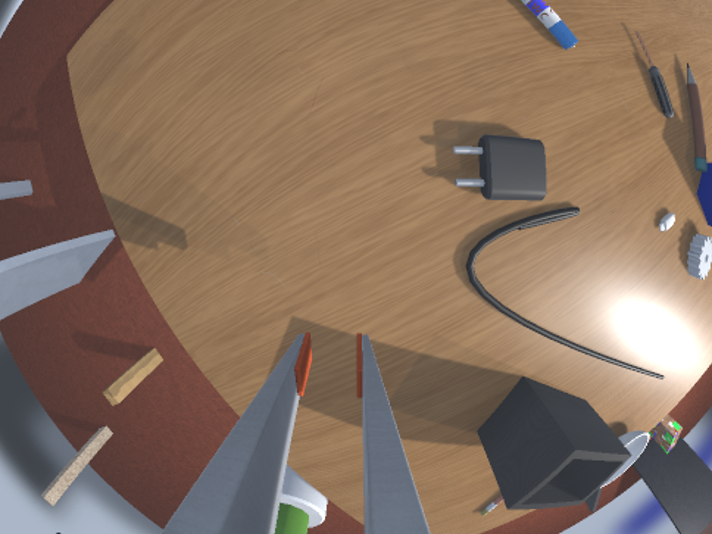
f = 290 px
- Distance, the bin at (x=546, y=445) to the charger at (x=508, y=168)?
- 0.176 m
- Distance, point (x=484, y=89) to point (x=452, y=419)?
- 0.244 m
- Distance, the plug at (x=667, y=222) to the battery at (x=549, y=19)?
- 0.199 m
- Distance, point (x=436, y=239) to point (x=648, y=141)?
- 0.224 m
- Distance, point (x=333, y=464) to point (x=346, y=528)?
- 2.386 m
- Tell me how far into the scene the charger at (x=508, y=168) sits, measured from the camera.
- 0.141 m
